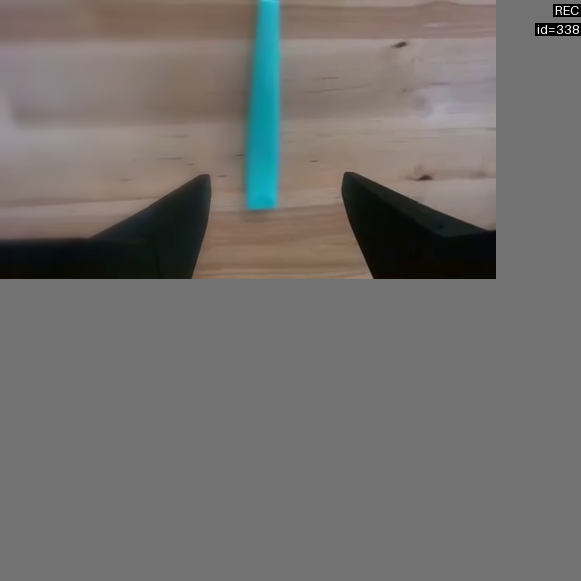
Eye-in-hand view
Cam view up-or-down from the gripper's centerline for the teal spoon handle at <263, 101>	up
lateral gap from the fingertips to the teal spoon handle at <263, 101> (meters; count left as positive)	0.005
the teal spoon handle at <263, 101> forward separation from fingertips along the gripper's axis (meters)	0.035
